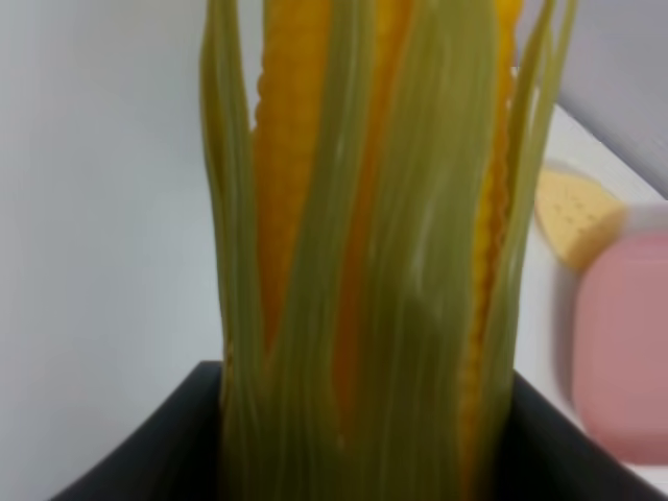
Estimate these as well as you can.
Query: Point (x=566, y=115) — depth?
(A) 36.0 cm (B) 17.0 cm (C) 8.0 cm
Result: A
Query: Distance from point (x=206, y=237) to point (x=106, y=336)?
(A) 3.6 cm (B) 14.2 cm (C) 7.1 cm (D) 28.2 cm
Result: C
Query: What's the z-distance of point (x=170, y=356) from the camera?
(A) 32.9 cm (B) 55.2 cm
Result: A
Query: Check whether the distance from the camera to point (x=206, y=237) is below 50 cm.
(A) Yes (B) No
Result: A
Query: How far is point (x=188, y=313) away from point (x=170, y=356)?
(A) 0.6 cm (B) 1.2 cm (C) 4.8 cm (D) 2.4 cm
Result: D
